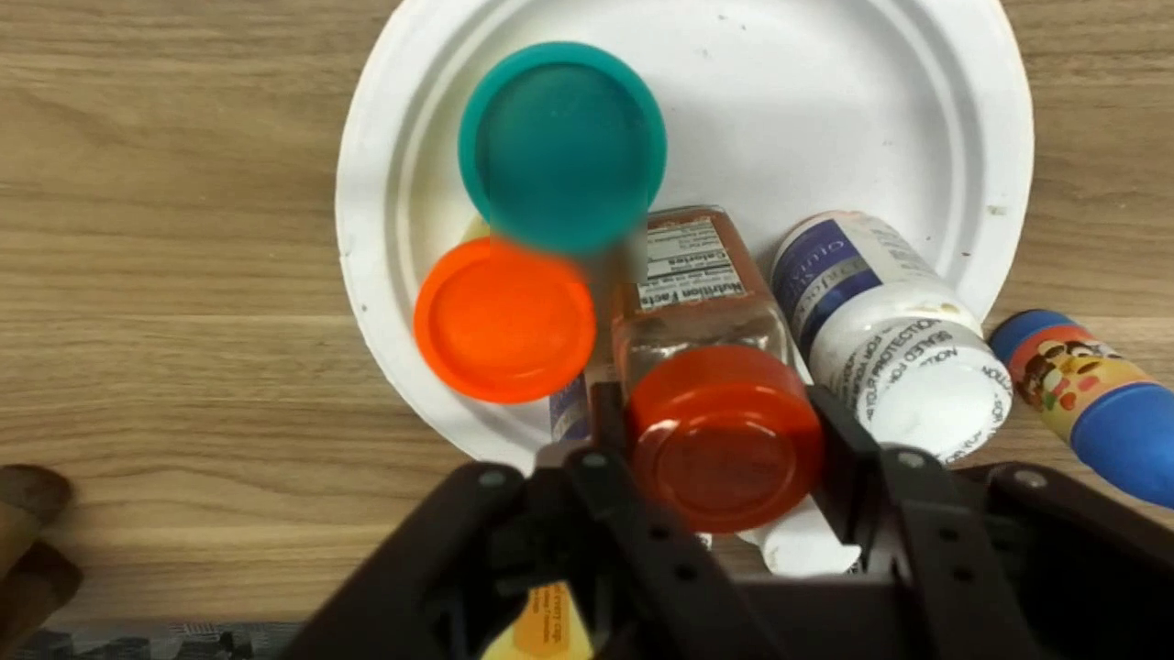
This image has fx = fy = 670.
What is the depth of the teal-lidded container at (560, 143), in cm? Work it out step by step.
Physical size ≈ 5.0 cm
Edges: (523, 245), (601, 50)
Apparent size = √((601 − 523)² + (245 − 50)²) = 210 px
Distance = focal length × physical size / apparent size = 670 × 5.0 / 210 = 16.0 cm
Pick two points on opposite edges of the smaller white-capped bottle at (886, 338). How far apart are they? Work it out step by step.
Physical size ≈ 8.9 cm
Edges: (787, 234), (984, 441)
Apparent size = √((984 − 787)² + (441 − 234)²) = 286 px
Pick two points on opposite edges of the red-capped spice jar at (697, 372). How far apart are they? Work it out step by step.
Physical size ≈ 4.1 cm
Edges: (628, 397), (786, 342)
Apparent size = √((786 − 628)² + (397 − 342)²) = 167 px
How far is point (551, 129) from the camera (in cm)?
16.3
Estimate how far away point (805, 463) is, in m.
0.147
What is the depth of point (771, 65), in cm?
20.6
